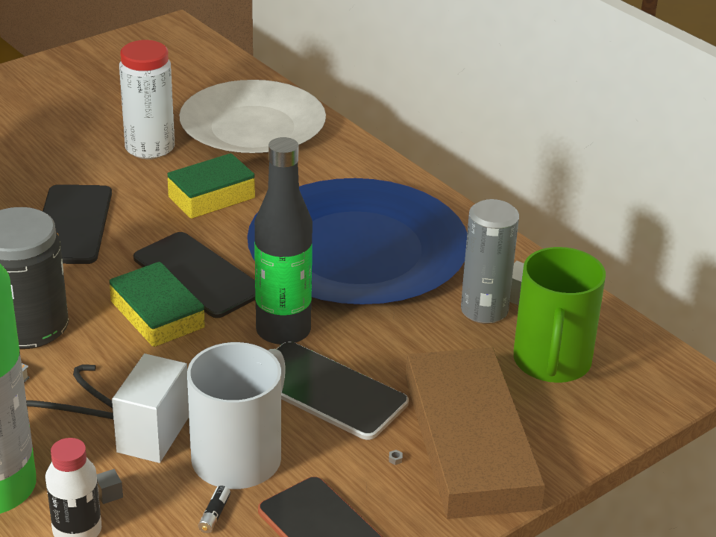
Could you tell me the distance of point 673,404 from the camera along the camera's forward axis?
1.518m

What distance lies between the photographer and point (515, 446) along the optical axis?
4.626 feet

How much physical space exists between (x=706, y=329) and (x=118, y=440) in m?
0.742

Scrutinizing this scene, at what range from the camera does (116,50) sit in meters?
2.115

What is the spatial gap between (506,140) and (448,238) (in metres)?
0.269

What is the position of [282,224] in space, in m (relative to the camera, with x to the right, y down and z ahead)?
(-0.077, -0.044, 1.495)

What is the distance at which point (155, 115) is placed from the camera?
1836 mm

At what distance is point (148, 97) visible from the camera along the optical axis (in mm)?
1818

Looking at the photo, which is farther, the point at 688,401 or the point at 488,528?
the point at 688,401

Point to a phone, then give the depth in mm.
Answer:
(79, 219), 1746 mm

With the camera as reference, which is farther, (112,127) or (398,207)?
(112,127)

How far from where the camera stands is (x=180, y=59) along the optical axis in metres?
2.099

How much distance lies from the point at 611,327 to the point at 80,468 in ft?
2.057

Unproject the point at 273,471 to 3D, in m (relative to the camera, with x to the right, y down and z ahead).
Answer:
(-0.081, 0.195, 1.414)

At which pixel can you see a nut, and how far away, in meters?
(395, 454), 1.440 meters

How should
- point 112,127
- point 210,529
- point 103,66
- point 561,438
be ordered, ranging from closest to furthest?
point 210,529 < point 561,438 < point 112,127 < point 103,66

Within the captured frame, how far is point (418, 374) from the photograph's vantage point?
58.76 inches

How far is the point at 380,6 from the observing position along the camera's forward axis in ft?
6.762

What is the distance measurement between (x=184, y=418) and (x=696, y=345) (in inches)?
26.45
